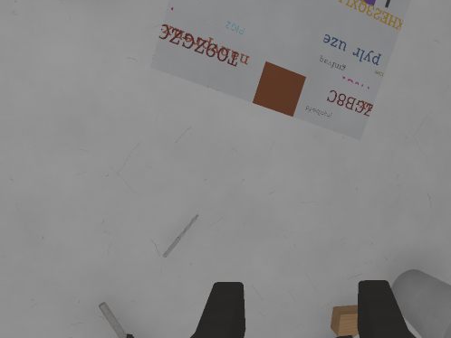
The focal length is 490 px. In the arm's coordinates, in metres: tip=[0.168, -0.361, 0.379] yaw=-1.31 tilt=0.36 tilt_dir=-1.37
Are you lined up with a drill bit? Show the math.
Drill bit: pixel (178, 238)
Going straight down, the gripper lands at: (176, 149)
Error right in the picture ≈ -0.006 m
Error up in the picture ≈ -0.080 m
Picture right, in the arm's axes = (cos(yaw), sin(yaw)) = (cos(-1.31), sin(-1.31)) = (0.258, -0.966)
Picture up, in the arm's axes = (-sin(yaw), cos(yaw)) = (0.966, 0.258)
Move = error right · picture right + error up · picture up = -0.006 · (0.258, -0.966) + (-0.080) · (0.966, 0.258) = (-0.079, -0.015) m
Goal = tip + move = (0.168, -0.361) + (-0.079, -0.015) = (0.089, -0.376) m
Distance to move = √((-0.079)² + (-0.015)²) = 0.080 m
Lined up (within 0.02 m)? 0.080 ≥ 0.02, so no
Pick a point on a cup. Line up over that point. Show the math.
Cup: pixel (437, 312)
Going straight down, the gripper lands at: (176, 149)
Error right in the picture ≈ 0.221 m
Error up in the picture ≈ -0.161 m
Picture right, in the arm's axes = (cos(yaw), sin(yaw)) = (cos(-1.31), sin(-1.31)) = (0.258, -0.966)
Picture up, in the arm's axes = (-sin(yaw), cos(yaw)) = (0.966, 0.258)
Move = error right · picture right + error up · picture up = 0.221 · (0.258, -0.966) + (-0.161) · (0.966, 0.258) = (-0.099, -0.255) m
Goal = tip + move = (0.168, -0.361) + (-0.099, -0.255) = (0.069, -0.616) m
Distance to move = √((-0.099)² + (-0.255)²) = 0.274 m
Lined up already (within 0.02 m)? 0.274 ≥ 0.02, so no
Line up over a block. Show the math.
Block: pixel (344, 320)
Going straight down, the gripper lands at: (176, 149)
Error right in the picture ≈ 0.155 m
Error up in the picture ≈ -0.191 m
Picture right, in the arm's axes = (cos(yaw), sin(yaw)) = (cos(-1.31), sin(-1.31)) = (0.258, -0.966)
Picture up, in the arm's axes = (-sin(yaw), cos(yaw)) = (0.966, 0.258)
Move = error right · picture right + error up · picture up = 0.155 · (0.258, -0.966) + (-0.191) · (0.966, 0.258) = (-0.145, -0.199) m
Goal = tip + move = (0.168, -0.361) + (-0.145, -0.199) = (0.023, -0.560) m
Distance to move = √((-0.145)² + (-0.199)²) = 0.246 m
Lined up already (within 0.02 m)? 0.246 ≥ 0.02, so no
